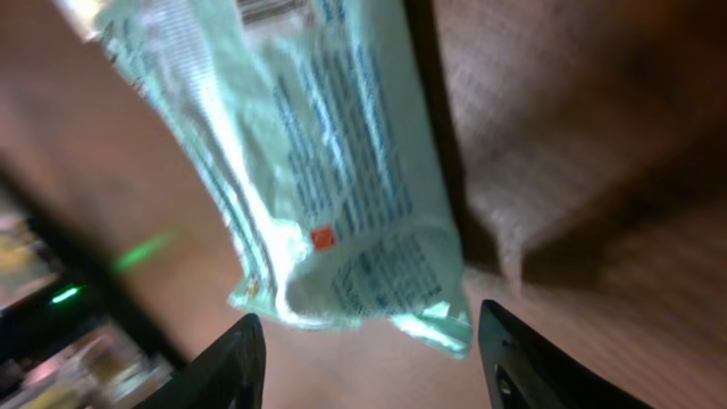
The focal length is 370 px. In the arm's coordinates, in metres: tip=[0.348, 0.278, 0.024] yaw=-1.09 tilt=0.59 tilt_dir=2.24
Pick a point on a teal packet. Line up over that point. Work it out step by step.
Teal packet: at (276, 80)
Going straight down, the gripper lands at: (415, 270)
Error right in the image ≈ -0.015 m
Error up in the image ≈ 0.063 m
Image right, in the arm's axes = (cos(yaw), sin(yaw)) = (cos(-1.09), sin(-1.09)) = (0.462, -0.887)
Image up, in the arm's axes = (-sin(yaw), cos(yaw)) = (0.887, 0.462)
Move = error right × image right + error up × image up = -0.015 × (0.462, -0.887) + 0.063 × (0.887, 0.462) = (0.049, 0.042) m
Goal = tip + move = (0.348, 0.278) + (0.049, 0.042) = (0.397, 0.320) m
Distance to move = √(0.049² + 0.042²) = 0.065 m
Lined up before moving (within 0.02 m)? 0.065 ≥ 0.02, so no
